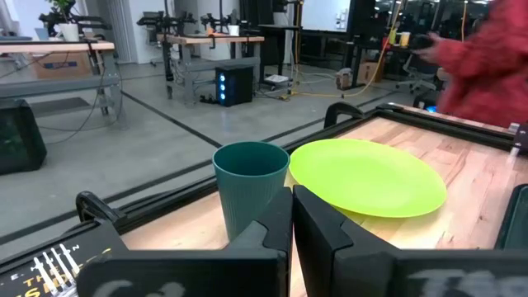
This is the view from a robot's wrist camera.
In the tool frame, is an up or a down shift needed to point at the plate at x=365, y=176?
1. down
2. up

1.

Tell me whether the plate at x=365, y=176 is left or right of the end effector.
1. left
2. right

2.

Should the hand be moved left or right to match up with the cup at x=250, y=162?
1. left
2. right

1.

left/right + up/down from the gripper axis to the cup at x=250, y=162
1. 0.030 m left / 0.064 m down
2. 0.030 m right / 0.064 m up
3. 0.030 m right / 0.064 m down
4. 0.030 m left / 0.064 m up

1.

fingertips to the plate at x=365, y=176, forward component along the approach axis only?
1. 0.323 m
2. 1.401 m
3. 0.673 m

1.

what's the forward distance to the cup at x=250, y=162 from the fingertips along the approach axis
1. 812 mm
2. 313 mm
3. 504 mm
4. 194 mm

4.

